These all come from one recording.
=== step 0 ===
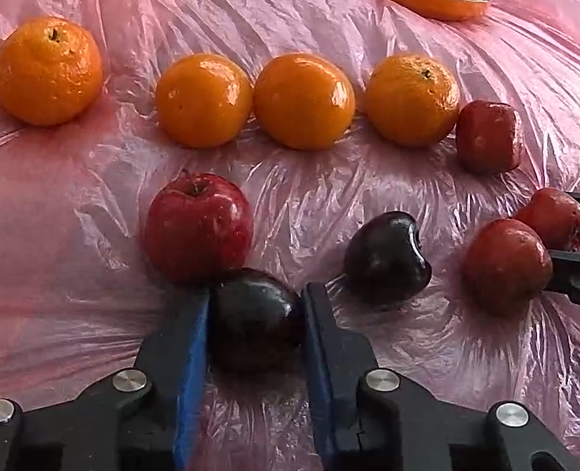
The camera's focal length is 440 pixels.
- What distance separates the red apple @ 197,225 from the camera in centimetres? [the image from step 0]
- approximately 12 cm
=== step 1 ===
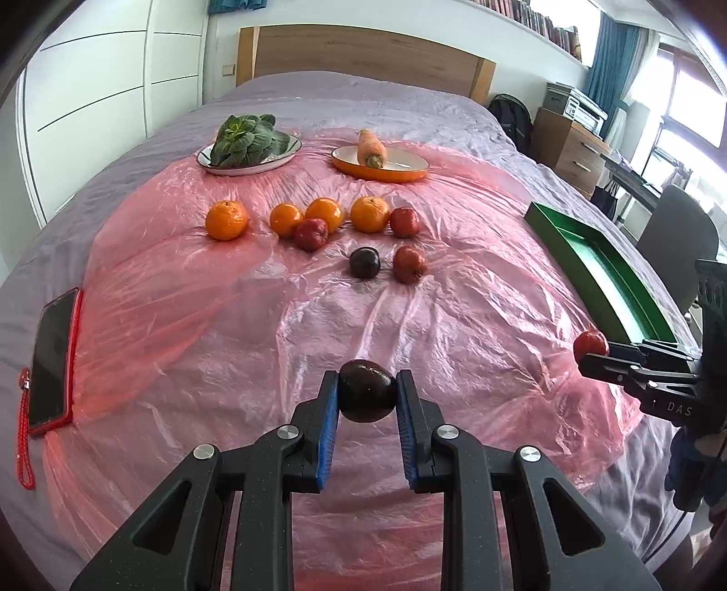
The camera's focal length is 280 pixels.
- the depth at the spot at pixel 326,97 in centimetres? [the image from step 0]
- approximately 16 cm
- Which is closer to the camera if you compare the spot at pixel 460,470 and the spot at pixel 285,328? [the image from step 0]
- the spot at pixel 460,470
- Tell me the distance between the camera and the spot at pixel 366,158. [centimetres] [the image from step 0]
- approximately 18 cm
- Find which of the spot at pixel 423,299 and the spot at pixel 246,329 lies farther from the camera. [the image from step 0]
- the spot at pixel 423,299
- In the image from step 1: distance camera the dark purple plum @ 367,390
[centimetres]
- approximately 11 cm
